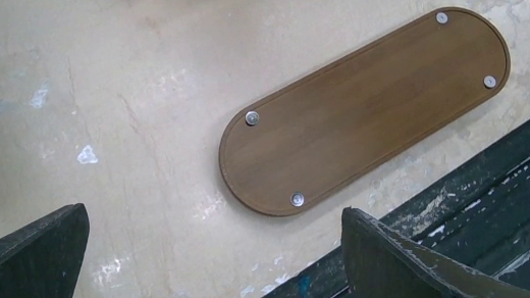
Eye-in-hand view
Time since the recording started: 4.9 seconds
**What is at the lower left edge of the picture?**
It is a dark finger or jaw, most likely part of the gripper.

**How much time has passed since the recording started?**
4.9 seconds have passed since the recording started.

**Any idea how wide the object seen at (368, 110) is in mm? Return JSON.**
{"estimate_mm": 100}

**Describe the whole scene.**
A brown wooden-looking piece with metal fasteners sits on a pale, scuffed surface. Two dark gripper fingers reach in from the bottom of the picture, and a dark, worn strip runs across the lower right corner.

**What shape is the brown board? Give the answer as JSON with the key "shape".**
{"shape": "elongated with rounded ends"}

